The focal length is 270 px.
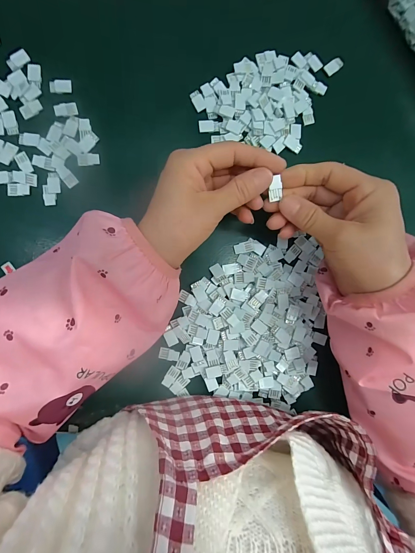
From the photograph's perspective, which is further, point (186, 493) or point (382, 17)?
point (382, 17)

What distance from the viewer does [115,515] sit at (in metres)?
0.152

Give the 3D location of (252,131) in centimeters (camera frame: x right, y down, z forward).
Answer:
(4.6, -15.0, 27.6)

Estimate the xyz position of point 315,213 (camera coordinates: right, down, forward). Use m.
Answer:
(0.087, -0.051, 0.214)

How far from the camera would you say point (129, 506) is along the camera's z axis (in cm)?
15.8

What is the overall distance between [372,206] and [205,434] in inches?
8.48

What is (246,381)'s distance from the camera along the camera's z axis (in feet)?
0.901

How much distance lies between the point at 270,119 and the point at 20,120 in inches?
9.83

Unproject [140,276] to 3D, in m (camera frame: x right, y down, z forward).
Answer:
(-0.049, 0.000, 0.195)

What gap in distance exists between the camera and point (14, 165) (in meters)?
0.258

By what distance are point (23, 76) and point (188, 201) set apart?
0.740ft

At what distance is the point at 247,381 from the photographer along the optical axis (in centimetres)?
27.5

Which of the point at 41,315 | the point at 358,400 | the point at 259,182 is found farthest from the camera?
the point at 358,400

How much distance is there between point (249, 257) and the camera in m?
0.278

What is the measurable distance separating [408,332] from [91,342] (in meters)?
0.221

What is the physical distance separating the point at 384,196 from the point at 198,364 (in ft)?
0.719

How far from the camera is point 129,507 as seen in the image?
0.517 feet

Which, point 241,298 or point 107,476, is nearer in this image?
point 107,476

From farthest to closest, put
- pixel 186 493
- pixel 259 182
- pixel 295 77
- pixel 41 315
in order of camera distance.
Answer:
pixel 295 77, pixel 259 182, pixel 41 315, pixel 186 493

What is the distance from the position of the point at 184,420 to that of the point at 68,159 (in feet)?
0.880

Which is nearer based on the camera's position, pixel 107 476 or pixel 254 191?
pixel 107 476

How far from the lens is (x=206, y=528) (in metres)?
0.162

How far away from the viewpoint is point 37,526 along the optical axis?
0.455 feet
